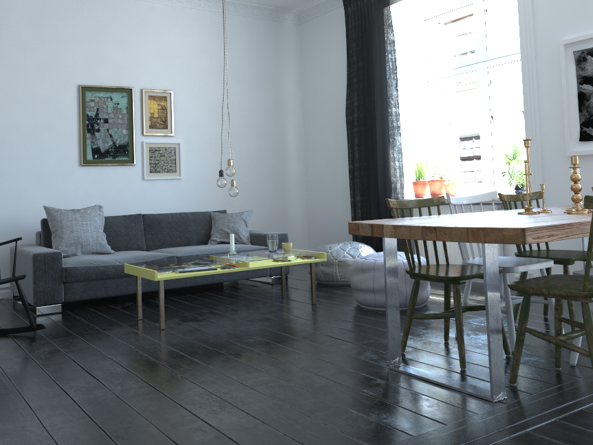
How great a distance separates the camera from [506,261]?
3.53 meters

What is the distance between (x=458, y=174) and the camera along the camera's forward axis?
20.2 ft

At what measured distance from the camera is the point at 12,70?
5.55 meters

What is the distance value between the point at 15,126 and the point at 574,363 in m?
4.99

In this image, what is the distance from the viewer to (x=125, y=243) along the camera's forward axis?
19.0 feet

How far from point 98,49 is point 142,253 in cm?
223

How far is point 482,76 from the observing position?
580 cm

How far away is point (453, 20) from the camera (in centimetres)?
606

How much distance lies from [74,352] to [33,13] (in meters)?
3.68

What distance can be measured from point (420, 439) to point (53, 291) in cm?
344

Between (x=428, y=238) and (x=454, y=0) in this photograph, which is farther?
(x=454, y=0)

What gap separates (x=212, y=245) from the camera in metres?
5.99

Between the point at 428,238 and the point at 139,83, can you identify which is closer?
the point at 428,238

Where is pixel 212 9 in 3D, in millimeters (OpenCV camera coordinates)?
(-963, -2434, 6706)

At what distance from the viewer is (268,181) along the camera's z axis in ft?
23.6

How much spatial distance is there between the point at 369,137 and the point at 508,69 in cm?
150

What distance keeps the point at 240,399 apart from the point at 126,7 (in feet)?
15.9

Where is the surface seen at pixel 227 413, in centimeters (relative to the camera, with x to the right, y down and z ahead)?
(-28, 76, 253)

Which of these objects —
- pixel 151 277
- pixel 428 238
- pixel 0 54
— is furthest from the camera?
pixel 0 54

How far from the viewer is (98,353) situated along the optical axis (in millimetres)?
3516

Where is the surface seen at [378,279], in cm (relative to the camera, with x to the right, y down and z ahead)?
(59, 41, 447)

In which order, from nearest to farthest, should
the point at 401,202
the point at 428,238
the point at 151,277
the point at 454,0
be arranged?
1. the point at 428,238
2. the point at 401,202
3. the point at 151,277
4. the point at 454,0
